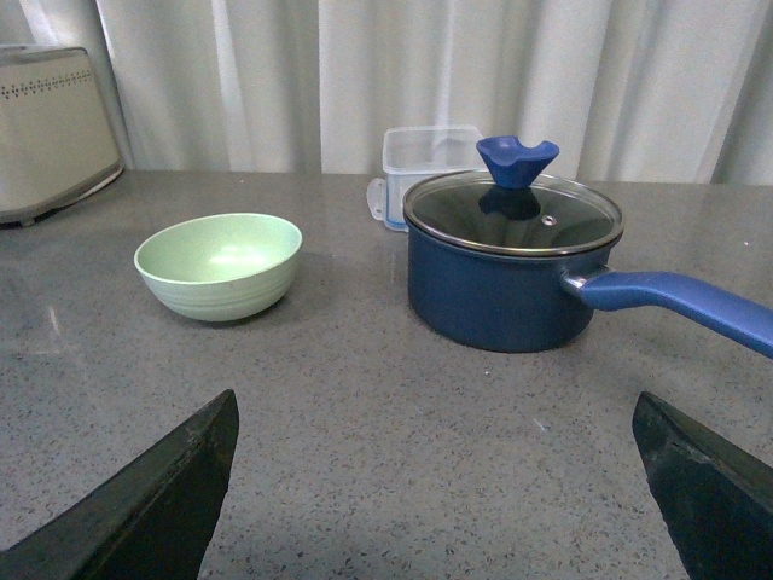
Prompt: How far is the navy lidded pot at pixel [507, 278] beyond where the jaws currently end, along the gripper axis in meters? No need to be exact.
Response: 0.21 meters

Prompt: Tell me the sideways offset of the navy lidded pot at pixel [507, 278] relative to the end effector. Give it in meters. No need to be exact.
Response: 0.07 meters to the right

